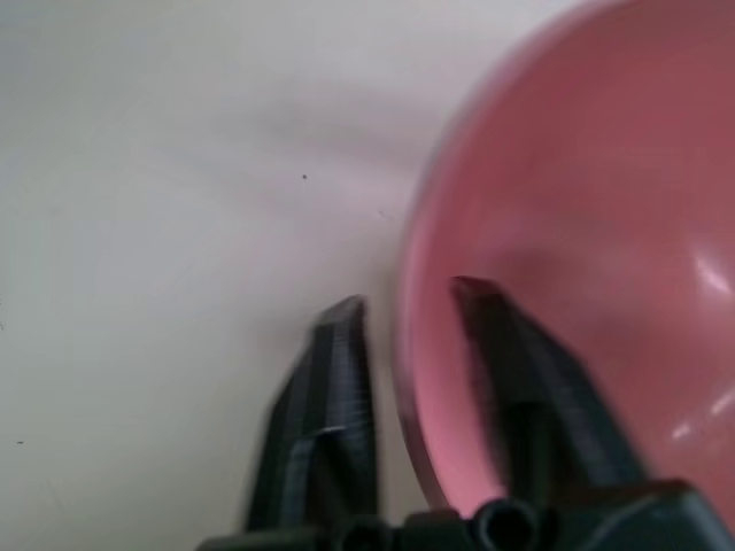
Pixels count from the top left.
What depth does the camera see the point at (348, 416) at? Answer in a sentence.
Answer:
I'd say 7.0 cm.
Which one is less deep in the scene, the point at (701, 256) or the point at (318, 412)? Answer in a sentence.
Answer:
The closer one is the point at (318, 412).
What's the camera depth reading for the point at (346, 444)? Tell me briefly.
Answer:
6.8 cm or so.
